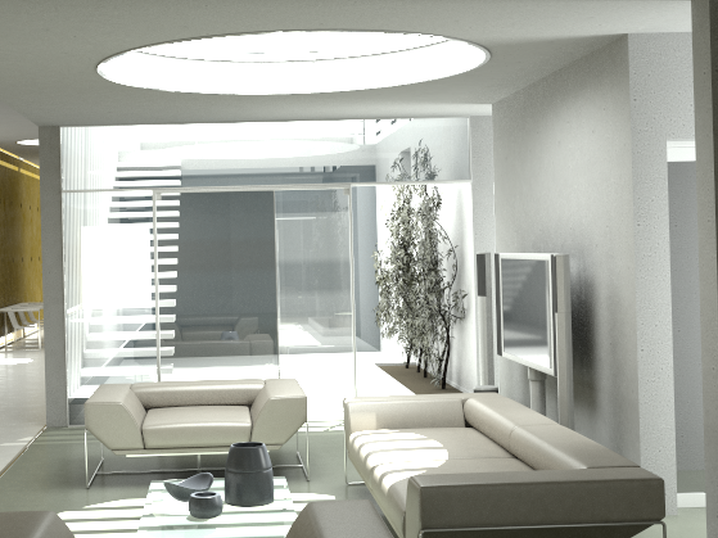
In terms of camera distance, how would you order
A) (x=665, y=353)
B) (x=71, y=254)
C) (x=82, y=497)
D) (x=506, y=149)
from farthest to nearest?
(x=71, y=254) → (x=506, y=149) → (x=82, y=497) → (x=665, y=353)

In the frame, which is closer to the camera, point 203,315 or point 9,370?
point 203,315

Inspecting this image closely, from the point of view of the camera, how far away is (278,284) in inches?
403

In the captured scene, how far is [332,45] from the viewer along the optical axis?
804cm

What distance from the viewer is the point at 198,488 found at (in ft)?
20.5

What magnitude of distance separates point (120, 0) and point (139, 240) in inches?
205

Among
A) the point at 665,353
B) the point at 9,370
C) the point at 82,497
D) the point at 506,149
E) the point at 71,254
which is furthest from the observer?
the point at 9,370

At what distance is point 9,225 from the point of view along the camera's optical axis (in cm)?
1938

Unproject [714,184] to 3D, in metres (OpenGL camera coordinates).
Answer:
(1.65, 0.40, -5.50)

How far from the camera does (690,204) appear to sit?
6.75 meters

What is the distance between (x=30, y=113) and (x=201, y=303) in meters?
2.30

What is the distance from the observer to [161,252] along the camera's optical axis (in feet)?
33.1

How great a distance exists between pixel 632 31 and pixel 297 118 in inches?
166

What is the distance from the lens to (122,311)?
1010 centimetres

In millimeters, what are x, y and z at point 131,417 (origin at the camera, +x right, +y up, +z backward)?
(-1494, -981, -7412)

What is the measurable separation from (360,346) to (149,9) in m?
11.5

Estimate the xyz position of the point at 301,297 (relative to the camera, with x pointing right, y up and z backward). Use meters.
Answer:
(-0.52, -0.25, -10.26)

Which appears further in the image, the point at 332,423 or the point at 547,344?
the point at 332,423

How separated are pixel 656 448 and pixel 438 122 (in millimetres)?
4602

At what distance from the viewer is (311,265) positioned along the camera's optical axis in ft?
33.7

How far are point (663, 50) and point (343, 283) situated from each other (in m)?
4.40

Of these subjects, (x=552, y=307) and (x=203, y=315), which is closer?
(x=552, y=307)

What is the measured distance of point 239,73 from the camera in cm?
830
